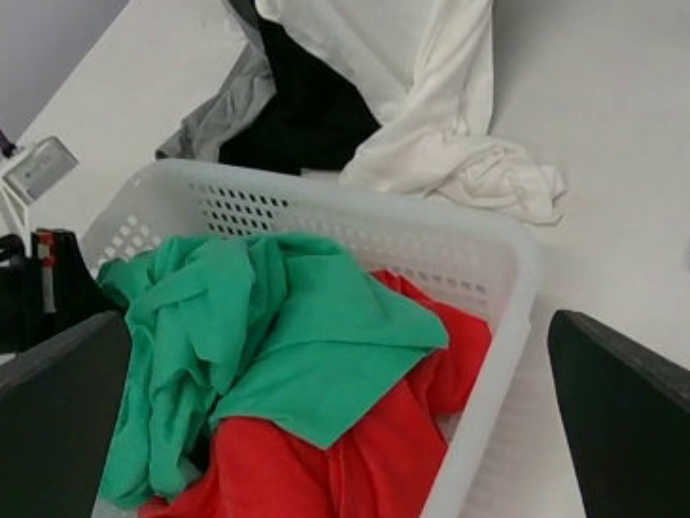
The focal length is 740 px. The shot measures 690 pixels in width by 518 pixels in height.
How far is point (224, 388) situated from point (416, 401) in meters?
0.11

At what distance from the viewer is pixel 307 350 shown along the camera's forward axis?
416mm

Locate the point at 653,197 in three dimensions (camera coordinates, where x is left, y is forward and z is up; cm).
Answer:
(-22.1, 52.8, 4.4)

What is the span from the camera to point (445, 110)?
1.941ft

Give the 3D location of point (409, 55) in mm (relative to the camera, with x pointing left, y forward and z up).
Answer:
(-52, 589, 163)

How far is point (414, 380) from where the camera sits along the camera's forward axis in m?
0.43

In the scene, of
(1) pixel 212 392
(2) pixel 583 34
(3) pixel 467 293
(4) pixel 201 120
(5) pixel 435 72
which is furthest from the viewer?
(4) pixel 201 120

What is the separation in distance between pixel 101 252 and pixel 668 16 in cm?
50.7

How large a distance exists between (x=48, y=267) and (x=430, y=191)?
0.30 m

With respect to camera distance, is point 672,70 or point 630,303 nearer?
point 630,303

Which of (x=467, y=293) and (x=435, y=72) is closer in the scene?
(x=467, y=293)

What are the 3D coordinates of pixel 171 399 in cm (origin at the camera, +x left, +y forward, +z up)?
(10.1, 42.9, -8.2)

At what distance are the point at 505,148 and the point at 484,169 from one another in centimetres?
2.3

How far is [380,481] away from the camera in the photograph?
422 millimetres

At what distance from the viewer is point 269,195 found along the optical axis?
0.53 meters

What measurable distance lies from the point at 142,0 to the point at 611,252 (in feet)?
2.41

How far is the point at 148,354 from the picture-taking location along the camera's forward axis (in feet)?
1.46

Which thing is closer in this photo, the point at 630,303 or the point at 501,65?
the point at 630,303

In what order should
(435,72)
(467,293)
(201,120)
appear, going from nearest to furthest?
(467,293)
(435,72)
(201,120)

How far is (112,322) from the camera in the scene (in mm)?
143

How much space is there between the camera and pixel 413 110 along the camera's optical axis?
58.4cm

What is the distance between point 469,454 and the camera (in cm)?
36.3

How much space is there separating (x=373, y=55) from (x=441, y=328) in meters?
0.25
